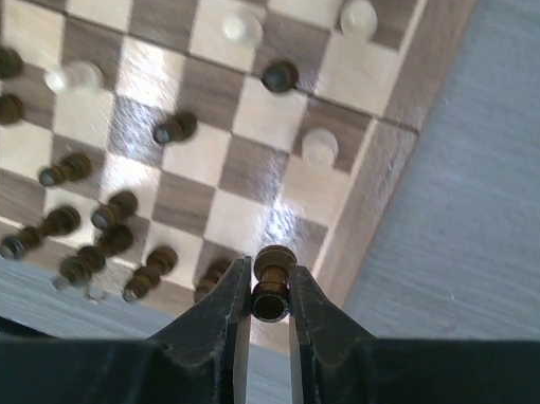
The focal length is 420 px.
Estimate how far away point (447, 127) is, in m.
0.213
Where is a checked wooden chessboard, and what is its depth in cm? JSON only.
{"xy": [235, 190], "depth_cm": 21.2}
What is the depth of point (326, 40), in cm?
18.3
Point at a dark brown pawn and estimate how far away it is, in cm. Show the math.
Position in the image: (75, 167)
Edge pixels: (41, 184), (89, 160)
Span in the image = √((89 - 41)² + (184 - 160)²) = 54 px
Physical span ≈ 2.7 cm
Depth = focal length · physical span / span in the image = 420 · 2.7 / 54 = 21.0 cm
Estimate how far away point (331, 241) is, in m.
0.215
